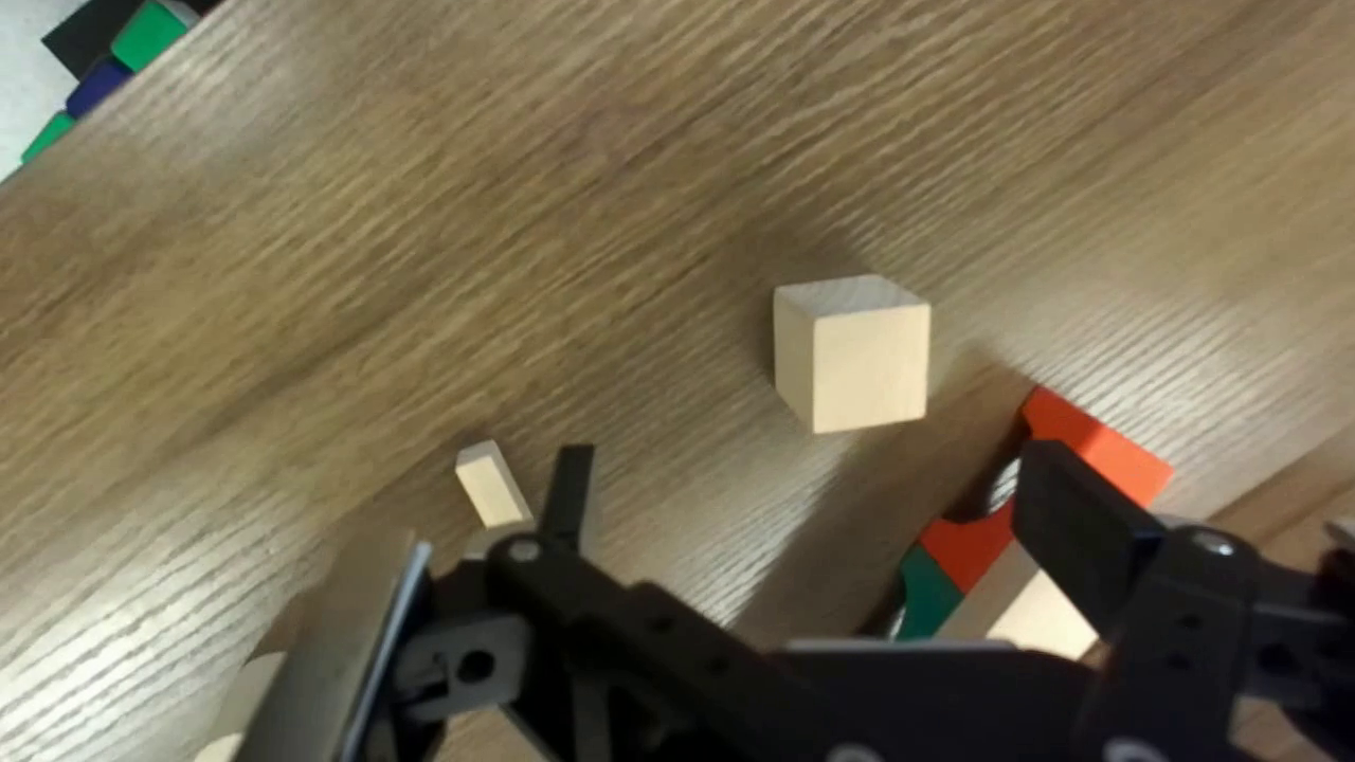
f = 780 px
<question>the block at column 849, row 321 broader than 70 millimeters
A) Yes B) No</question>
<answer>B)</answer>
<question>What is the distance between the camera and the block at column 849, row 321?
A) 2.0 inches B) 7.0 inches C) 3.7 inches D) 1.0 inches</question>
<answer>B)</answer>
